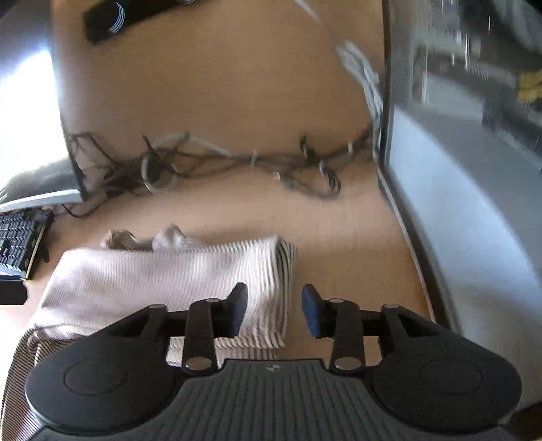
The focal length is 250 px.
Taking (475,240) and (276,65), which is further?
(276,65)

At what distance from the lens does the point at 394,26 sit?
20.2cm

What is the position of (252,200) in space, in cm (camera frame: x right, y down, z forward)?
(-3.3, -3.9, 35.5)

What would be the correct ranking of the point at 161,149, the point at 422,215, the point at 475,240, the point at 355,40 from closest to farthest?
the point at 475,240
the point at 422,215
the point at 355,40
the point at 161,149

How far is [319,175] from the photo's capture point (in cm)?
38.2

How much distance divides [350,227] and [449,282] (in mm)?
143

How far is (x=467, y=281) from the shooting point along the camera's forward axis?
139 millimetres

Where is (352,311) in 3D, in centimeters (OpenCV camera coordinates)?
(2.8, 3.0, 8.7)

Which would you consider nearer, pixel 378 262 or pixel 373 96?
pixel 378 262

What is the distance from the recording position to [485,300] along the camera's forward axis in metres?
0.113

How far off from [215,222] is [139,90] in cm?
28.7

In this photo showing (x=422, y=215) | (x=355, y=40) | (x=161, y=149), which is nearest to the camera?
(x=422, y=215)

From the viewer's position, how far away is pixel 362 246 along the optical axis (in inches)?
10.47

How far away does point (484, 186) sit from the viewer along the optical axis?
0.393 feet

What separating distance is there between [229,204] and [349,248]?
0.585ft

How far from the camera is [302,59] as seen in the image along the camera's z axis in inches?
12.52

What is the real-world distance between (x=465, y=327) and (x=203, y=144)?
0.429 metres

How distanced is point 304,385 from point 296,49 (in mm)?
400

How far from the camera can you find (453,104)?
0.242 metres

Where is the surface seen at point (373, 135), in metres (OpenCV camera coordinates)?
(0.154, -0.148, 0.361)

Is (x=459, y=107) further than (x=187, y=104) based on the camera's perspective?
No

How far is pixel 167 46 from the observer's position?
0.999ft

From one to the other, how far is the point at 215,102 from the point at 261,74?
0.295 ft
